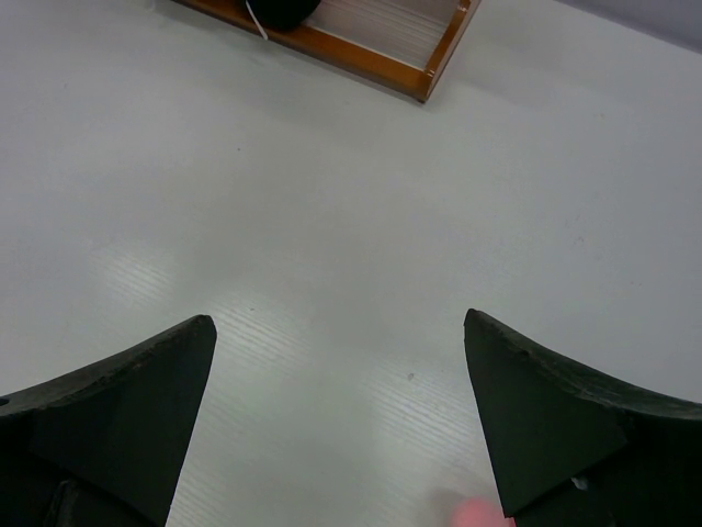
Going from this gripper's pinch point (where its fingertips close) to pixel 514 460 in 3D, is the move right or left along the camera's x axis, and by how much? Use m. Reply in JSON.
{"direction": "right", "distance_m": 0.044}

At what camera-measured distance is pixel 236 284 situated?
362 mm

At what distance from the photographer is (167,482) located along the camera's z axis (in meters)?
0.11

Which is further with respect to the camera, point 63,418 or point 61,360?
point 61,360

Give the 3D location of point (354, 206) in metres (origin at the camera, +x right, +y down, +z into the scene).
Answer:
(0.001, -0.054, 0.391)

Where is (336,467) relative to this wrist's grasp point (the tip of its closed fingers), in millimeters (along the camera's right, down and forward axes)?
(-7, 128, 168)

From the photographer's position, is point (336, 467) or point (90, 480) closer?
point (90, 480)

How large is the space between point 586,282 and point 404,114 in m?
0.23

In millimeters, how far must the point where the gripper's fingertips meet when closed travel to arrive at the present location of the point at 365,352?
204

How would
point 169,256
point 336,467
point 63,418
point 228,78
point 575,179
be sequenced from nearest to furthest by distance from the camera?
point 63,418 → point 336,467 → point 169,256 → point 575,179 → point 228,78

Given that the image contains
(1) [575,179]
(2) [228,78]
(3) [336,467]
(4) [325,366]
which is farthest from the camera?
(2) [228,78]

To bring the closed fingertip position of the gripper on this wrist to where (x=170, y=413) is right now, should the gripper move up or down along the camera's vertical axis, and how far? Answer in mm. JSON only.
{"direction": "down", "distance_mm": 19}

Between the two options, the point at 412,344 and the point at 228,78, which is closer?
the point at 412,344

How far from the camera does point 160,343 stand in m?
0.11

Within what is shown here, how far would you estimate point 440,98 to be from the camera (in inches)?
17.15

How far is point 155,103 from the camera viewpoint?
422mm

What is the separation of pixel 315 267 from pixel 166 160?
0.17 m

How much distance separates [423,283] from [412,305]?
0.02m

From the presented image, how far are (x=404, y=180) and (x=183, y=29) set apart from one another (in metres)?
0.29

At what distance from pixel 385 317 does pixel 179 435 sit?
0.25 metres

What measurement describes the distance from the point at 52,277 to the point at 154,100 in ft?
0.63

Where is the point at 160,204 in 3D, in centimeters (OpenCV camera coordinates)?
(-17.2, -5.5, 38.5)

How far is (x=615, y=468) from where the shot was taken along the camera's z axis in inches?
2.49

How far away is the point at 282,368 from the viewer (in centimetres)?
34.0

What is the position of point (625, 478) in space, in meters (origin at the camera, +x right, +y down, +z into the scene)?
(0.039, 0.030, 0.061)

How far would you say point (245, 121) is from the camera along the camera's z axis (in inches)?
16.47

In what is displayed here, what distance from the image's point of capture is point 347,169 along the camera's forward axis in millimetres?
403
